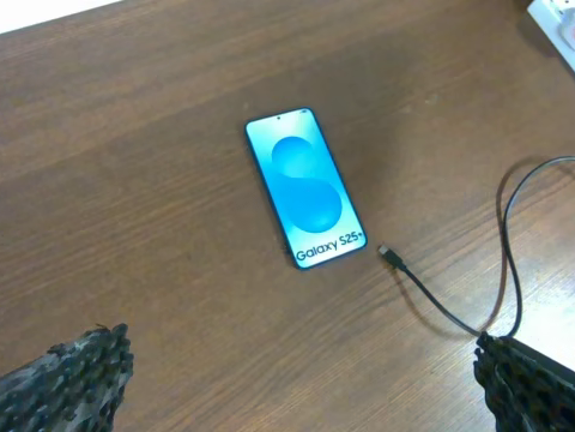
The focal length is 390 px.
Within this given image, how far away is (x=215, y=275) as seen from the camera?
353mm

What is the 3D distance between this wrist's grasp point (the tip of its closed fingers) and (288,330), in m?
0.261

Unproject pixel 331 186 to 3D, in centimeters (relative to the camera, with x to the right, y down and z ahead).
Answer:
(4.4, -2.9, 38.6)

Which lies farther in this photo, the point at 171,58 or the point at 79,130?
the point at 171,58

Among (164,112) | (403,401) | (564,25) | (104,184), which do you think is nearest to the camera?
(403,401)

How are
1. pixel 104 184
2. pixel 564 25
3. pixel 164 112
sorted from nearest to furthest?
pixel 104 184 < pixel 164 112 < pixel 564 25

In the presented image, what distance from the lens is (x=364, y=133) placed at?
0.421 m

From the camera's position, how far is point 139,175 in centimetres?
37.1

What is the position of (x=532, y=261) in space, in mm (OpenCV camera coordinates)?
(265, 49, 404)

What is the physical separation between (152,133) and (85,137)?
2.35 inches

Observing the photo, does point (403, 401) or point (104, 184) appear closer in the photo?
point (403, 401)

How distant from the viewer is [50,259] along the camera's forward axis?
0.338 meters

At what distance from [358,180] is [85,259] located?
26.4 cm

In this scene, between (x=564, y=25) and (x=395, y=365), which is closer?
(x=395, y=365)

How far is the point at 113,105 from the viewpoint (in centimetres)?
38.9

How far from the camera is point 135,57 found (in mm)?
409

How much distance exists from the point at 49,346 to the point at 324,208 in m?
0.257

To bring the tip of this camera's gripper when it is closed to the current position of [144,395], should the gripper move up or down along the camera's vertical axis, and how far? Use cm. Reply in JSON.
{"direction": "down", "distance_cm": 10.9}

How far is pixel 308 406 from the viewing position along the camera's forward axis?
1.084 ft

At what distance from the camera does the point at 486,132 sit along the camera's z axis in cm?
44.7

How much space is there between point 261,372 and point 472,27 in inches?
19.45

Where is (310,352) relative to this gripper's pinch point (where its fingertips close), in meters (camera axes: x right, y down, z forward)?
(0.016, 0.087, 0.249)

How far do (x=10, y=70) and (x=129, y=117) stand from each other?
119 millimetres

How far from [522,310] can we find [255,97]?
0.356 meters

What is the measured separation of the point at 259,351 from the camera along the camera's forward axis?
1.110 feet

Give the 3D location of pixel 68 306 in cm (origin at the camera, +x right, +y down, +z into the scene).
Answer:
(-17.9, 7.4, 32.9)

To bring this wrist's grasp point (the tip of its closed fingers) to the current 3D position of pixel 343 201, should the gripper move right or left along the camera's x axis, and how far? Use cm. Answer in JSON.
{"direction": "right", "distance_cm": 5.1}
